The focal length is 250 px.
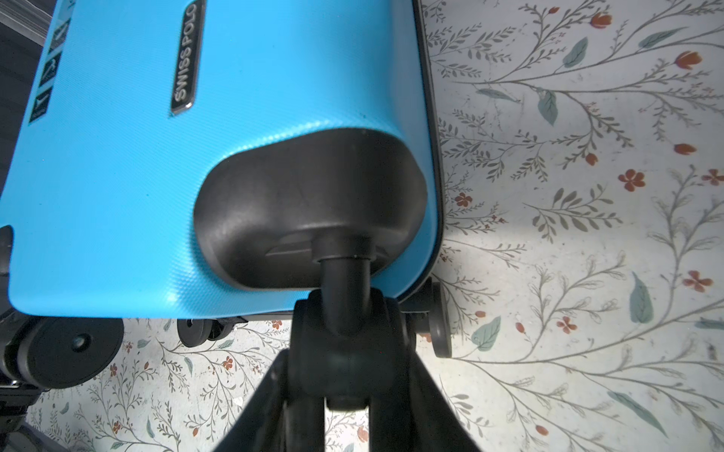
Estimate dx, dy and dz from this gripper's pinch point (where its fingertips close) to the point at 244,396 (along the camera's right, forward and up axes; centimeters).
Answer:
(-12.6, 21.4, -15.0)

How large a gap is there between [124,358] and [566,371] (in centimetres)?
57.8

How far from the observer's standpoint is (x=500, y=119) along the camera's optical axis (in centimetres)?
25.8

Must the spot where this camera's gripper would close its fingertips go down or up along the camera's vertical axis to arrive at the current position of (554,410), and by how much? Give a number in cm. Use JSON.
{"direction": "down", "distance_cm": 9.0}

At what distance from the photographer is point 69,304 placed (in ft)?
0.356

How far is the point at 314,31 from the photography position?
78mm

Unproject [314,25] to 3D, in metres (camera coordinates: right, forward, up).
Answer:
(-0.011, 0.079, 0.057)

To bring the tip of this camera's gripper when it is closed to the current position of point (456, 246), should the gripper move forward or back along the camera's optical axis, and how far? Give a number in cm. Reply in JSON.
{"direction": "forward", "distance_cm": 15.6}

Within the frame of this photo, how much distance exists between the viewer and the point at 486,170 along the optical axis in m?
0.253

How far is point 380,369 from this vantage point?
71 millimetres

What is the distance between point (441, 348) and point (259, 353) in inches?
8.65

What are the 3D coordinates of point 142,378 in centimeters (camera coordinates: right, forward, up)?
(-31.1, 38.1, -22.3)

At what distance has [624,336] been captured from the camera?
19.2 centimetres

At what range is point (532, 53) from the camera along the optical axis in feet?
0.847

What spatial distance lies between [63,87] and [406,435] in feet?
0.789

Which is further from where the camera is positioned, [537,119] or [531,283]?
[537,119]

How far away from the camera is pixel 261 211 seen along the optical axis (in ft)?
0.238

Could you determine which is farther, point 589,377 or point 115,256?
point 589,377

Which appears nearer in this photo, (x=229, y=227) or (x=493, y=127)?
(x=229, y=227)

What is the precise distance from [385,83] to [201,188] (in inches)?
2.62

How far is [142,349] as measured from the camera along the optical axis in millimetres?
393

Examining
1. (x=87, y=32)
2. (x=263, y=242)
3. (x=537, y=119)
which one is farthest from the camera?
(x=537, y=119)

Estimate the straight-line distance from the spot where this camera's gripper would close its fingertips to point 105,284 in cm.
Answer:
9.9

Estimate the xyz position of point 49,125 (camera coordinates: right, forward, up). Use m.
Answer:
(-0.174, 0.147, 0.052)

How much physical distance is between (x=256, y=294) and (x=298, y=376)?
0.038 meters

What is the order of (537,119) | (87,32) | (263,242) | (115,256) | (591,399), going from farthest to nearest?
(537,119), (591,399), (87,32), (115,256), (263,242)

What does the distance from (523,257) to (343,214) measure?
0.228m
